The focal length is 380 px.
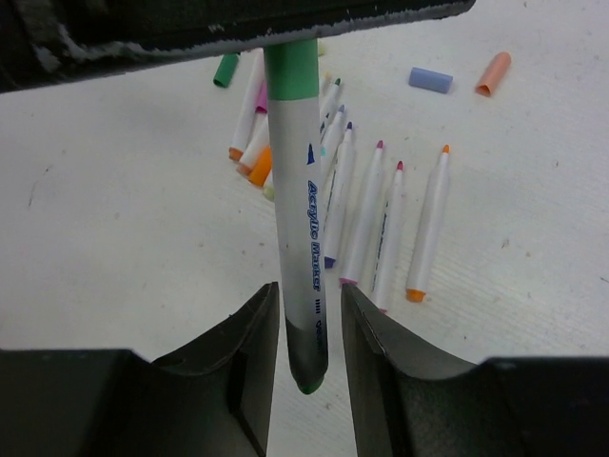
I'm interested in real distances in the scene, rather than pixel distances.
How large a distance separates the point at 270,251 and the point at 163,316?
0.323 feet

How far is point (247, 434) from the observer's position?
7.9 centimetres

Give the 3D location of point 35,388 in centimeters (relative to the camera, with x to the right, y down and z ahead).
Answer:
(-2.4, 1.3, 3.2)

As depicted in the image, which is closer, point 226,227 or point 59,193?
point 226,227

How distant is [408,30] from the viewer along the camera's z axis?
0.296m

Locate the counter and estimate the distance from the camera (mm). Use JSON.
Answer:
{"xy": [114, 219], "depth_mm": 316}

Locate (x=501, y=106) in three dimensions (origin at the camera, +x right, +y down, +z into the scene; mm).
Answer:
(137, -93, 268)

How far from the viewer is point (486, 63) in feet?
0.909

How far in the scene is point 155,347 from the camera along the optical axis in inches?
11.19

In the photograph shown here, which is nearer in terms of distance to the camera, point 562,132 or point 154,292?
point 562,132

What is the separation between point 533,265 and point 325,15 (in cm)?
23.4

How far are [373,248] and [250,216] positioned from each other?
9.7 centimetres

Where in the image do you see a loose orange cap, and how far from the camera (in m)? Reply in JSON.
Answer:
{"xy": [493, 73], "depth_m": 0.265}

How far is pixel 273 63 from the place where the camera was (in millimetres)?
80

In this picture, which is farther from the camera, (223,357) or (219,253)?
(219,253)

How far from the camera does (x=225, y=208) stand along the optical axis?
11.66 inches

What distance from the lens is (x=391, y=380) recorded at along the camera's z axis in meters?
0.061

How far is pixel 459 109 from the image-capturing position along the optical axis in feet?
0.897

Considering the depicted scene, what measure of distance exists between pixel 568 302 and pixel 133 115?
0.370 metres
